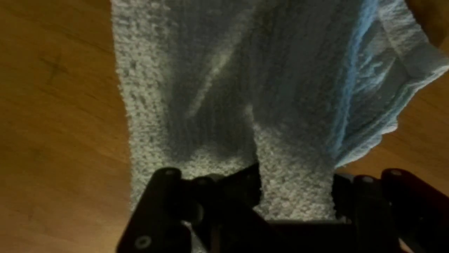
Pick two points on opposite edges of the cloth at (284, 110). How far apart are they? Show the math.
Physical size ≈ 15.2 cm
Edge pixels: (126, 110), (400, 110)
Size in the image = 400 - 126 = 274 px
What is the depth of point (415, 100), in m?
0.153
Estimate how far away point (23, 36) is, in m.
0.126
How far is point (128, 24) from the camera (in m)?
0.121
